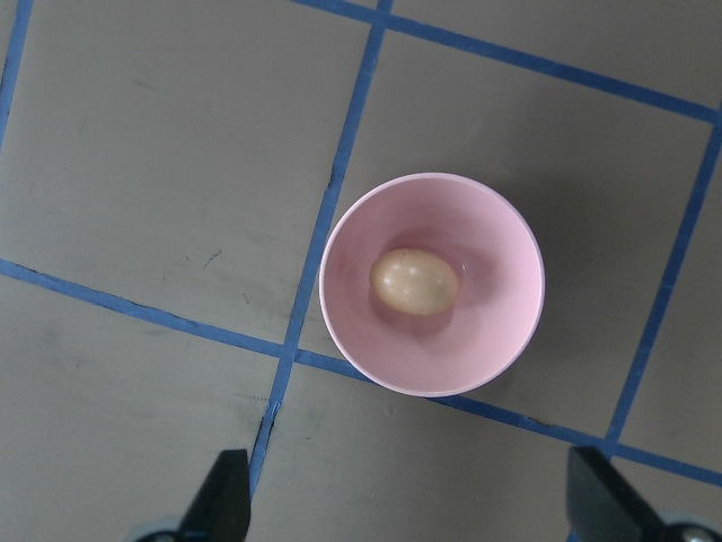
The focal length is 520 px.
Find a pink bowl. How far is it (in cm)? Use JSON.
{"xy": [447, 215], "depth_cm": 33.9}
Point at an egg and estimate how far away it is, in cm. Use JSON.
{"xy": [412, 279], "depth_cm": 33.3}
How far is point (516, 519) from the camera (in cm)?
38.4
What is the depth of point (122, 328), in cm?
37.9
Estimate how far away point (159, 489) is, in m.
0.392
